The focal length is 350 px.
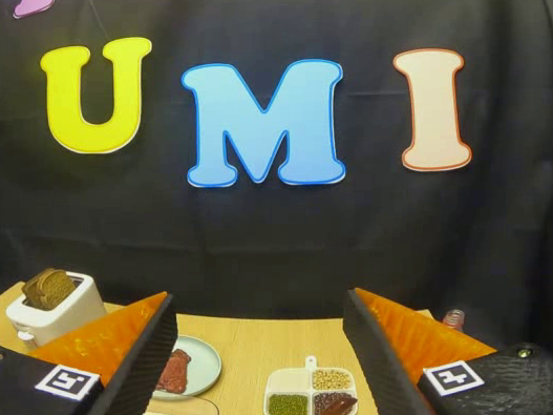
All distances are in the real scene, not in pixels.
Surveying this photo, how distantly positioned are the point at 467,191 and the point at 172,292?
0.745 m

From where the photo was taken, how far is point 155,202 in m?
0.722

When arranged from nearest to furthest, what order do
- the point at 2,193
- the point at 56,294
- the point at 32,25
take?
the point at 56,294 → the point at 32,25 → the point at 2,193

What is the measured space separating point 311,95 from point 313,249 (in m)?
0.373

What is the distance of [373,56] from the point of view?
0.616 m

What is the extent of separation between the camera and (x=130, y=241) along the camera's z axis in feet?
2.465

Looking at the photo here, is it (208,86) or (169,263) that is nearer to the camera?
(208,86)

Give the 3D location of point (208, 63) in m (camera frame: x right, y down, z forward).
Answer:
(-0.142, -0.339, 0.633)

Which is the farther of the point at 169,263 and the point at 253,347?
the point at 169,263

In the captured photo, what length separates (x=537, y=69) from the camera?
21.74 inches

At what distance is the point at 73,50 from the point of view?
0.622 metres

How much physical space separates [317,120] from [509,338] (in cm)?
84.9

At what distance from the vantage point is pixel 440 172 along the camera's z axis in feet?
2.203

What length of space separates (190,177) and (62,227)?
40.0 centimetres

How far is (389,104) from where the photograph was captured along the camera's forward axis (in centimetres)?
64.0

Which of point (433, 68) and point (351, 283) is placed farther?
point (351, 283)

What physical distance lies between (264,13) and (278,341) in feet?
2.556

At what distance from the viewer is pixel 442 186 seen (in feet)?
2.229

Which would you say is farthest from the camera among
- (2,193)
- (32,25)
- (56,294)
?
(2,193)

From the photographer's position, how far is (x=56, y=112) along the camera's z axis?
0.666 meters

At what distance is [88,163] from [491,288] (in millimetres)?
1040

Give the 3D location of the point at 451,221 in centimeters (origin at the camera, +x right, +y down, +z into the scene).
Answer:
(40.1, 5.0, 70.1)

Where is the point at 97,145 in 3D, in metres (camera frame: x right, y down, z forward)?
(-0.417, -0.150, 0.689)
